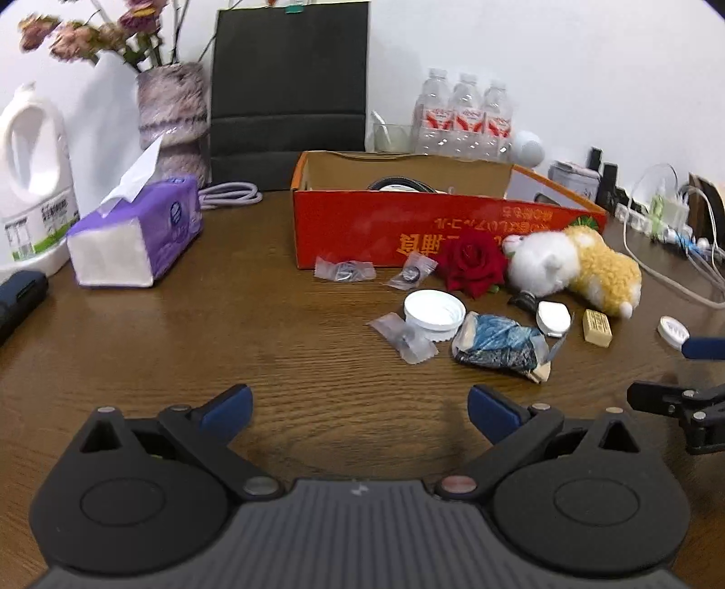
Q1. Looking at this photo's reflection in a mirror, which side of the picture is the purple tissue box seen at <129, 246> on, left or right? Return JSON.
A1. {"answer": "right"}

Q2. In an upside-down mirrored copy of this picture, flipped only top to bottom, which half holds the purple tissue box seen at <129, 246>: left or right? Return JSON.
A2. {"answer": "left"}

